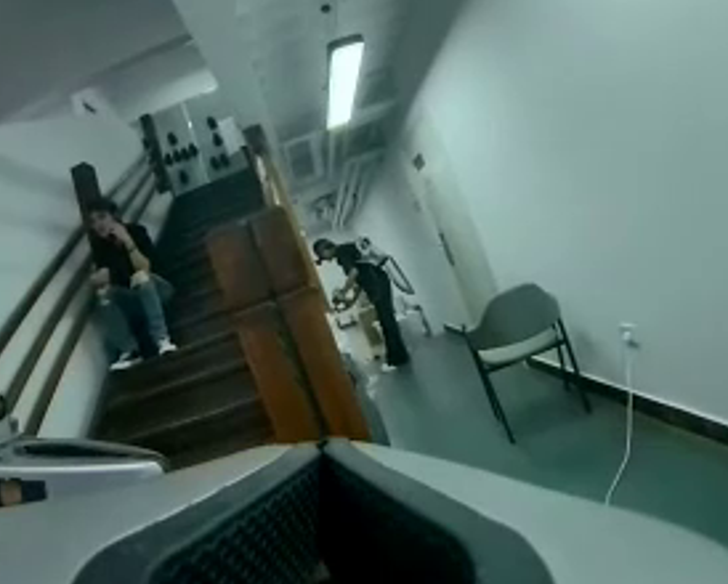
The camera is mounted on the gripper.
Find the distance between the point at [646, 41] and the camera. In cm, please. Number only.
101
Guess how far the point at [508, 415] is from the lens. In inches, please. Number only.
87
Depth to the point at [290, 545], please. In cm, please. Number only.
9
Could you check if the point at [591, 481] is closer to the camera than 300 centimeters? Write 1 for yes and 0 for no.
1
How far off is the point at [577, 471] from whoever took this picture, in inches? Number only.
62
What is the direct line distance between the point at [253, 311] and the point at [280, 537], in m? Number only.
0.62
